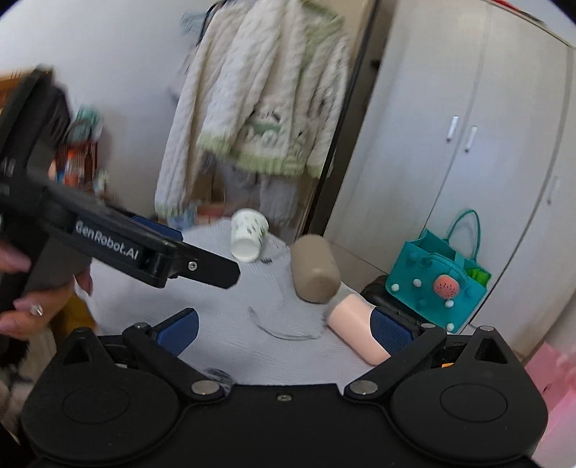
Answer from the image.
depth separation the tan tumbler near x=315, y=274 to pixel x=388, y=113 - 0.401 m.
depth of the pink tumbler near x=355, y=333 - 0.351 m.
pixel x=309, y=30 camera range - 0.637 m.
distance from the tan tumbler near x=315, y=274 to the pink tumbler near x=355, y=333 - 0.108 m.
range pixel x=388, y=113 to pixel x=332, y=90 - 0.214 m.
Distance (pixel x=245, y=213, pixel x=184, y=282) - 0.182 m.
